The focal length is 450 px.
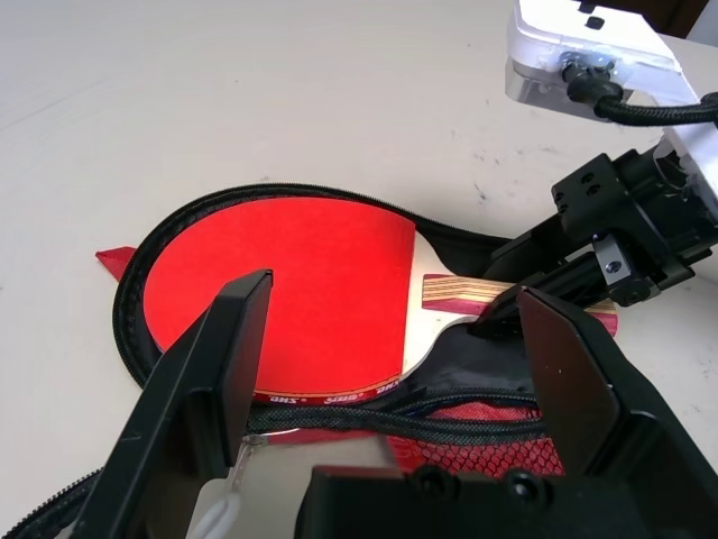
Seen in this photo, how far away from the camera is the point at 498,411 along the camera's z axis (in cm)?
22.1

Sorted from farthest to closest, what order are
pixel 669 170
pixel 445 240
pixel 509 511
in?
pixel 445 240, pixel 669 170, pixel 509 511

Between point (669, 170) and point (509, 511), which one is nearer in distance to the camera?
point (509, 511)

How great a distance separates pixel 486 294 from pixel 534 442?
77 millimetres

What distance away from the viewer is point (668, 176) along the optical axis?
0.177m

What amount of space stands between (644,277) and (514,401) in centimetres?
8.5

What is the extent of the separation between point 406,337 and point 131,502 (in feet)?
0.569

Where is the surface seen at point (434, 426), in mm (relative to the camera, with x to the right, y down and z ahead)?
(35, 70, 202)

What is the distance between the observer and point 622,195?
0.603ft

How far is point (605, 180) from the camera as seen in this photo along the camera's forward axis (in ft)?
0.641

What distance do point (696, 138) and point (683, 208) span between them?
0.028 metres

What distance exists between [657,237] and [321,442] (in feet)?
0.569

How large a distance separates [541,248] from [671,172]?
0.072m

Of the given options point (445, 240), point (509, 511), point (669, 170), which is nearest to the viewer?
point (509, 511)

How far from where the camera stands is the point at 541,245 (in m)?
0.239

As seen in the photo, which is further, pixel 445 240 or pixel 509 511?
pixel 445 240

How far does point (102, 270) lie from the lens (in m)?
0.257

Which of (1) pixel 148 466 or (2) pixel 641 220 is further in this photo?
(2) pixel 641 220

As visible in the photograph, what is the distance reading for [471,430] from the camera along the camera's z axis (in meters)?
0.204

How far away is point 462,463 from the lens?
0.201 metres

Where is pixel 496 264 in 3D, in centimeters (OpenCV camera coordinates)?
(7.9, -0.5, 25.4)

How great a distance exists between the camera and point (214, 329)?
92mm

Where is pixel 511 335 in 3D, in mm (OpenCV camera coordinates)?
(82, 34, 239)
